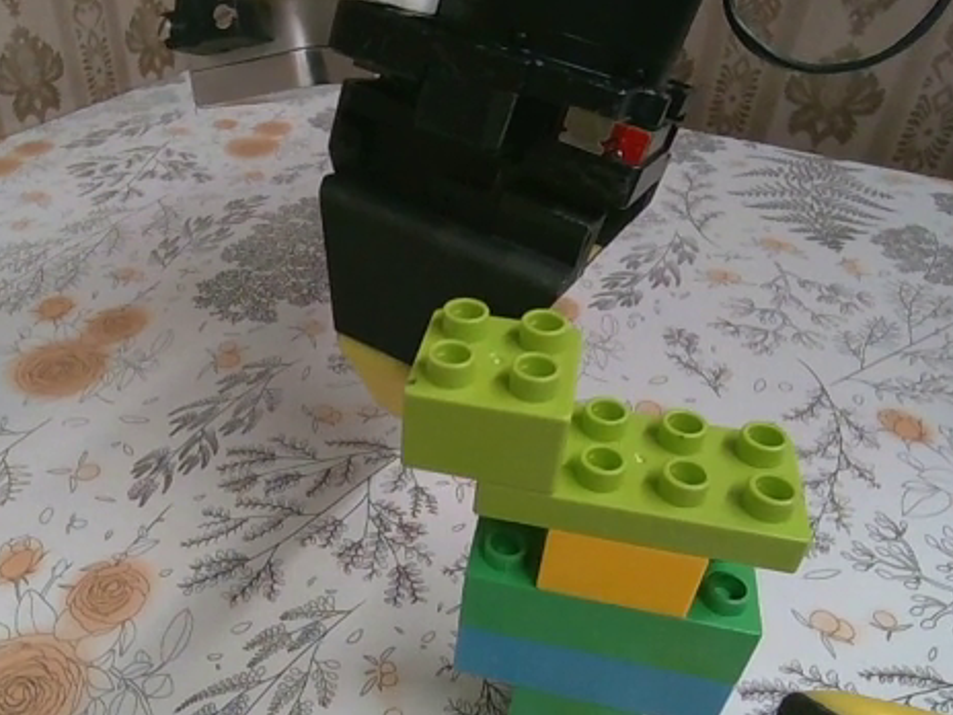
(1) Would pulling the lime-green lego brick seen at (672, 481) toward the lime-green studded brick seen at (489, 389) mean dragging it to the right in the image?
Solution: No.
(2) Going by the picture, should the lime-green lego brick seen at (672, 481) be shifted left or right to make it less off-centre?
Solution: Left.
